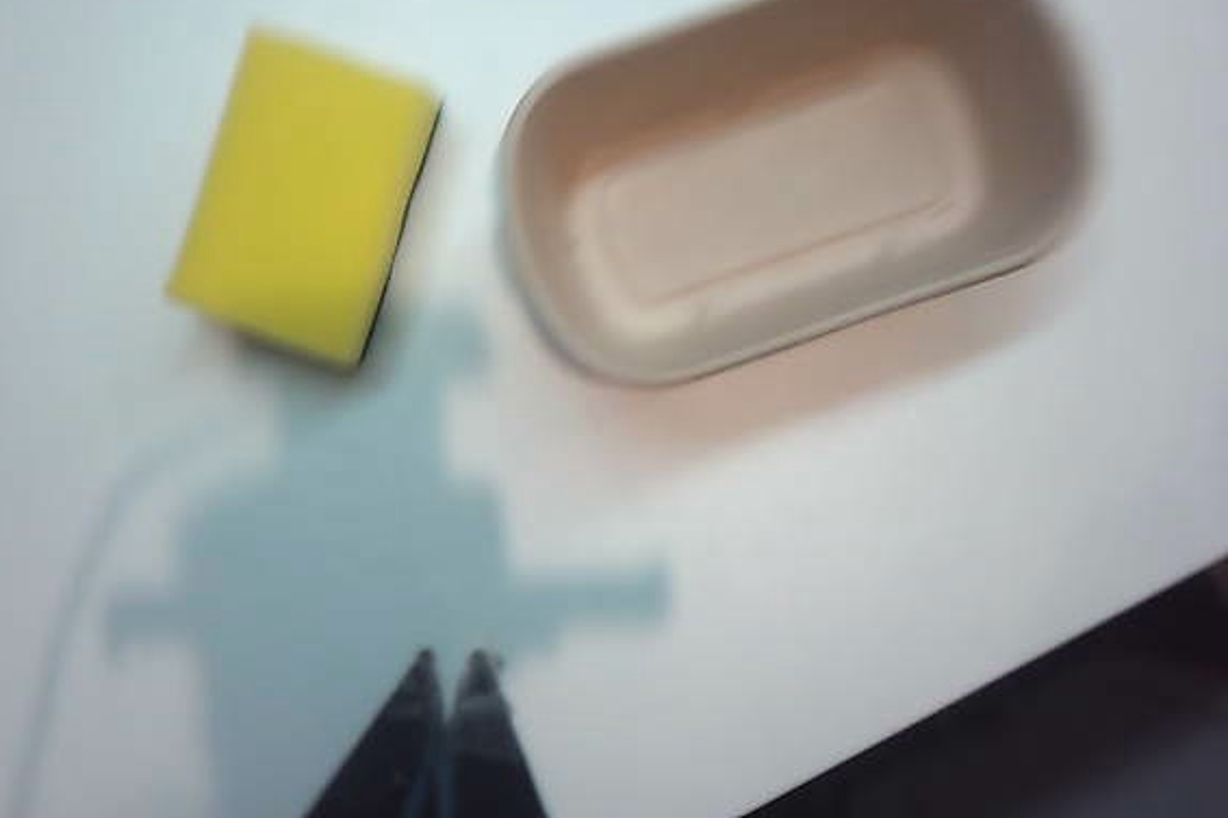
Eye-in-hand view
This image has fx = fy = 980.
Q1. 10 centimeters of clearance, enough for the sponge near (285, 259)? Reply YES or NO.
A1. YES

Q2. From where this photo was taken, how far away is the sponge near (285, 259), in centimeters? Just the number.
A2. 34.2

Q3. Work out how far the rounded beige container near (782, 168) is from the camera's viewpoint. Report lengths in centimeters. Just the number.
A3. 36.4

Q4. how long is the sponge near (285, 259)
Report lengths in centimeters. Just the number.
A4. 10.1

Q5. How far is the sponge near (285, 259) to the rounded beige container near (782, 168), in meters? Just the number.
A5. 0.182

